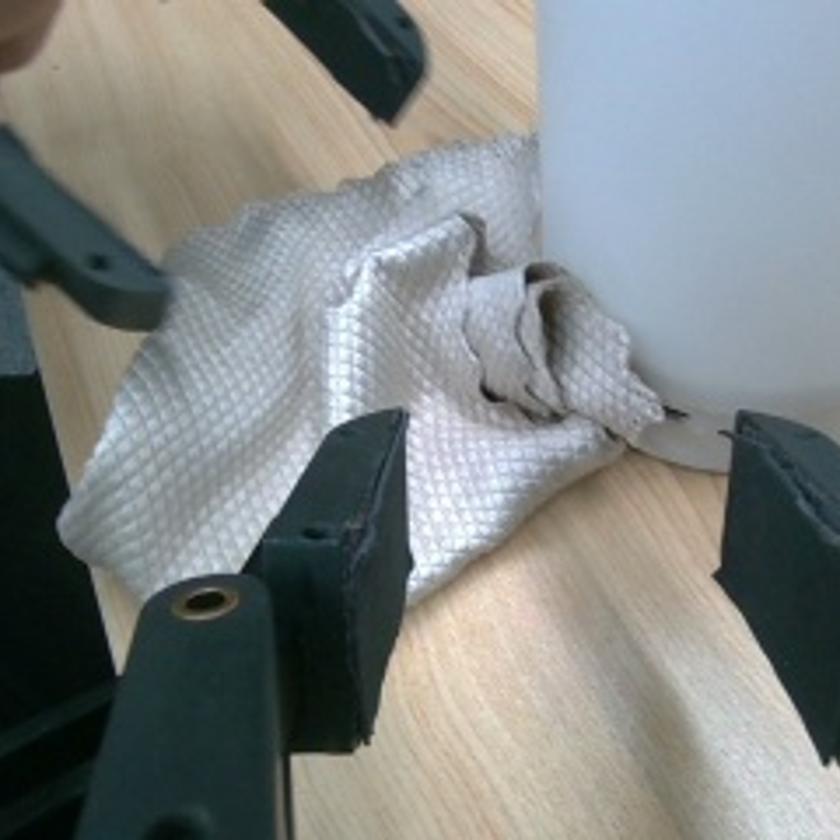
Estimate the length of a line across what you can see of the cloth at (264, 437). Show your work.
True size ≈ 11.2 cm
Edges: (61, 537), (574, 287)
Apparent size = sqrt((574 - 61)^2 + (537 - 287)^2) = 571 px
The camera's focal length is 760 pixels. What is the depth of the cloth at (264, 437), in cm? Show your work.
Depth = focal length * true size / apparent size = 760 * 11.2 / 571 = 14.9 cm
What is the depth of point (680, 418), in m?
0.152
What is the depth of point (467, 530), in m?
0.153
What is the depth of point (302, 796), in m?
0.136
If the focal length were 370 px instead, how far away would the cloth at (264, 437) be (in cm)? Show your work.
Depth = focal length * true size / apparent size = 370 * 11.2 / 571 = 7.3 cm
